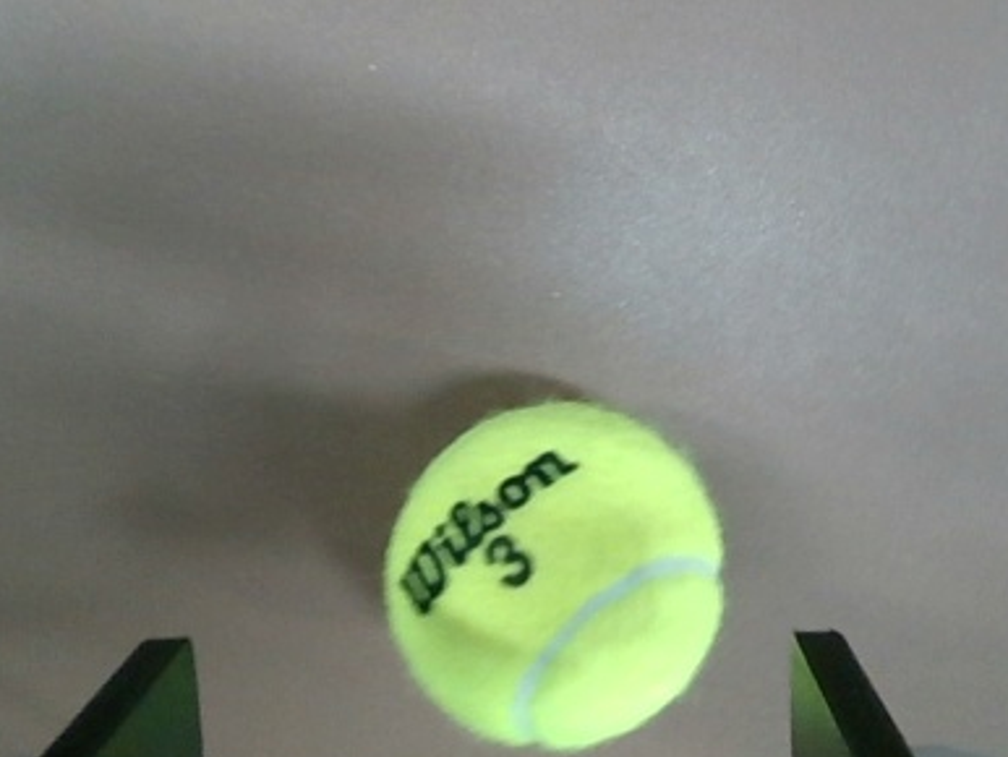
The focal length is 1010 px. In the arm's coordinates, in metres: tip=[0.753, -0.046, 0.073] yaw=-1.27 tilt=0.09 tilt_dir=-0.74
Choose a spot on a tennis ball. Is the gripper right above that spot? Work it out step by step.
Tennis ball: at (552, 593)
Going straight down, the gripper lands at: (492, 612)
Error right in the picture ≈ 0.011 m
Error up in the picture ≈ 0.004 m
Picture right, in the arm's axes = (cos(yaw), sin(yaw)) = (cos(-1.27), sin(-1.27)) = (0.296, -0.955)
Picture up, in the arm's axes = (-sin(yaw), cos(yaw)) = (0.955, 0.296)
Move = error right · picture right + error up · picture up = 0.011 · (0.296, -0.955) + 0.004 · (0.955, 0.296) = (0.007, -0.009) m
New position = tip + move = (0.753, -0.046) + (0.007, -0.009) = (0.760, -0.055) m
Distance to move = √(0.007² + (-0.009)²) = 0.011 m
Lined up (within 0.02 m)? 0.011 < 0.02, so yes
